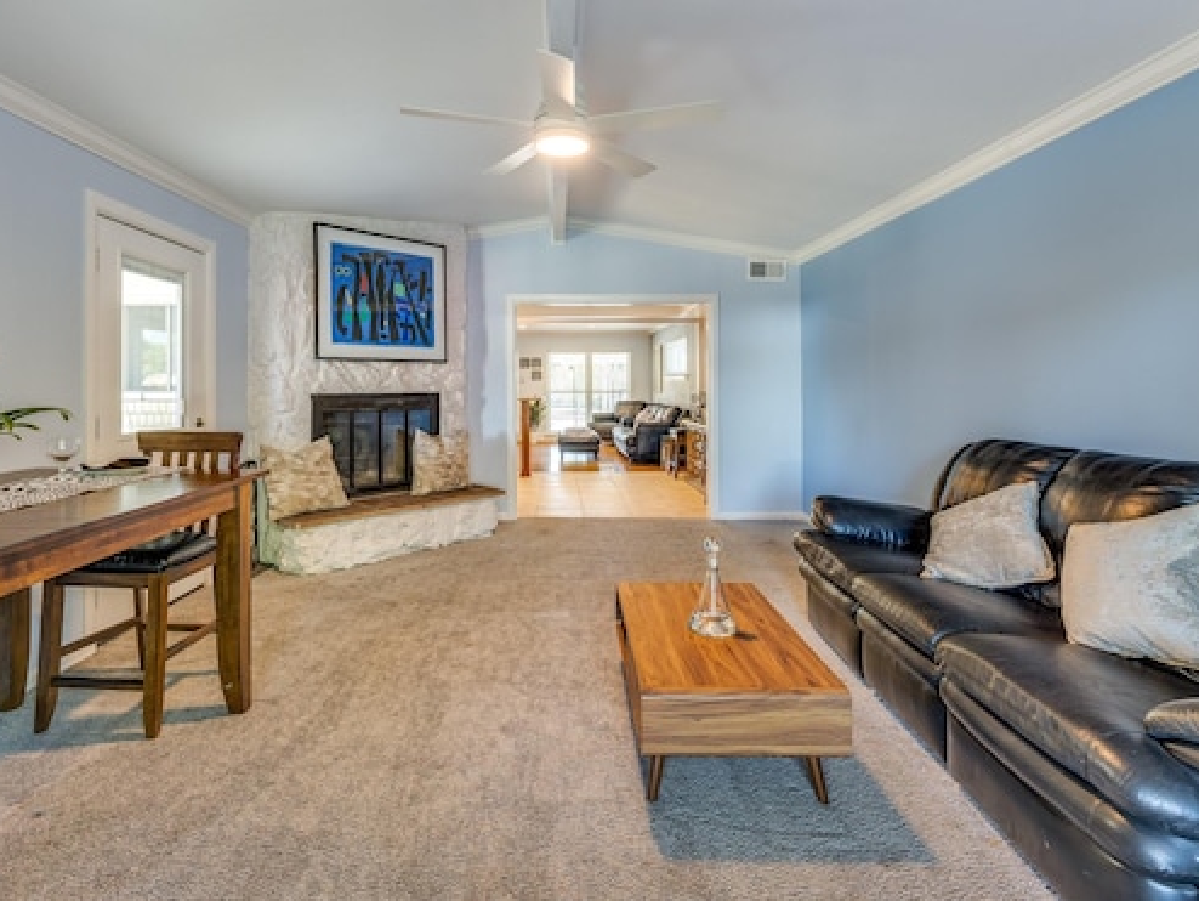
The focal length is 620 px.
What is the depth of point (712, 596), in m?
2.146
